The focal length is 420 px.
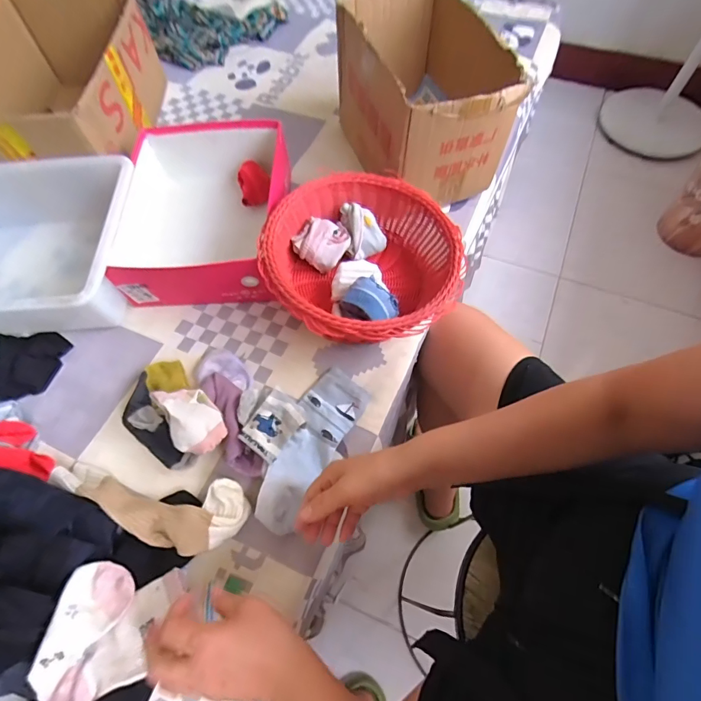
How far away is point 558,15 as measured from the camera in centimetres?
109.6

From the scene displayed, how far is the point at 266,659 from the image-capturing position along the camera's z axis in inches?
13.84

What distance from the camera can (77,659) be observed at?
42.2 centimetres

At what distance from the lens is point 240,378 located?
0.588 metres

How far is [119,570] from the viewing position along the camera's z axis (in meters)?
0.449

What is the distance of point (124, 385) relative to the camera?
0.611 m

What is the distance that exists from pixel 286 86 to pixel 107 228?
569mm

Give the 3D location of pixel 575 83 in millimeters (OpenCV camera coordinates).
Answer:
(763, -906, 1420)

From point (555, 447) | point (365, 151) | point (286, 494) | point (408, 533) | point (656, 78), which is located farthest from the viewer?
point (656, 78)

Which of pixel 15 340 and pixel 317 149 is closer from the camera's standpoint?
pixel 15 340

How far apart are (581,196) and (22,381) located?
5.059 ft

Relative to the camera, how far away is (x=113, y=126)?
0.693m

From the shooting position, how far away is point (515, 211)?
4.711 ft

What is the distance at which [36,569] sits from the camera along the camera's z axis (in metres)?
0.433

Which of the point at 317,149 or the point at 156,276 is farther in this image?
the point at 317,149

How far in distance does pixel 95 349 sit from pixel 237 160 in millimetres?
401

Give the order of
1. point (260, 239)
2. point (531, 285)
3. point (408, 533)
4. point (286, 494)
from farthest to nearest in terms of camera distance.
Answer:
1. point (531, 285)
2. point (408, 533)
3. point (260, 239)
4. point (286, 494)

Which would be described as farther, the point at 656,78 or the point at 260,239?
the point at 656,78

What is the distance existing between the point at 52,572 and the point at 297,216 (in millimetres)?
536

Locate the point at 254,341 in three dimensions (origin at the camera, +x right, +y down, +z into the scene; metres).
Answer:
(-0.144, -0.013, 0.626)

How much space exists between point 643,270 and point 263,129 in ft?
3.731

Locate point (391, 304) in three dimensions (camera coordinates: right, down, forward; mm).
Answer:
(56, -63, 574)

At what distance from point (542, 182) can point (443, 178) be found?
1042 millimetres
